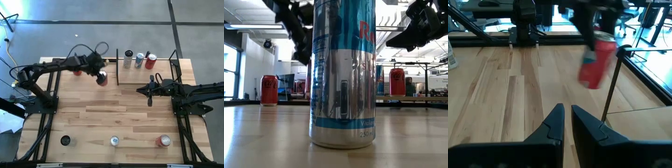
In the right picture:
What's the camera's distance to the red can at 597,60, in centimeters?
30.8 cm
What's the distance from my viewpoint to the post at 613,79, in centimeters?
25.2 cm
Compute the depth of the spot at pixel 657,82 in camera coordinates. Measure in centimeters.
44.9 cm
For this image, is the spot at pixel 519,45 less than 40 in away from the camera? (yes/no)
Yes
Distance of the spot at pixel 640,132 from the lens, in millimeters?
273 mm
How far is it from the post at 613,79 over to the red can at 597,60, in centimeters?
7.0 cm
